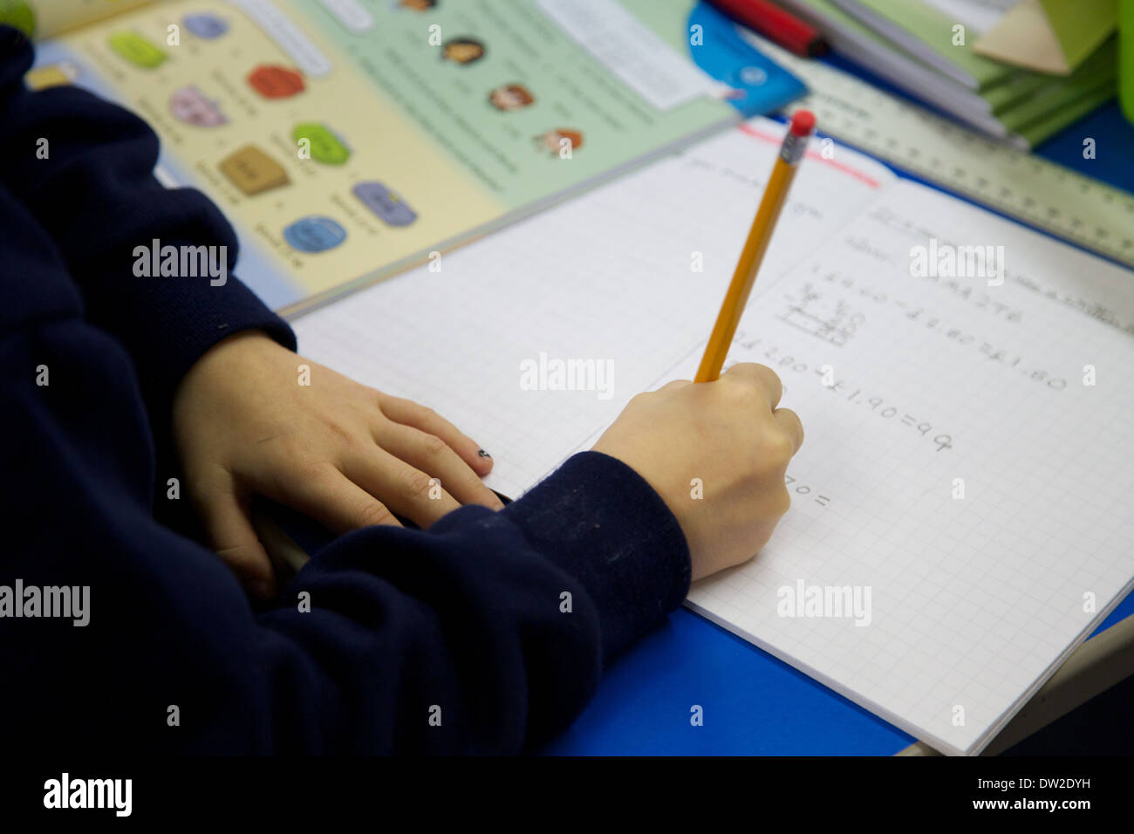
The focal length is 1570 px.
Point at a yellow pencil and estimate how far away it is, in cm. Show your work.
Position in the image: (756, 244)
Edge pixels: (704, 380), (806, 110)
Span in the image = √((806 − 704)² + (380 − 110)²) = 289 px
Actual span ≈ 11.0 cm
Distance from the camera = focal length × actual span / span in the image = 1570 × 11.0 / 289 = 59.8 cm
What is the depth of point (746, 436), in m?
0.63
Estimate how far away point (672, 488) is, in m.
0.62
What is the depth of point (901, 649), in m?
0.59
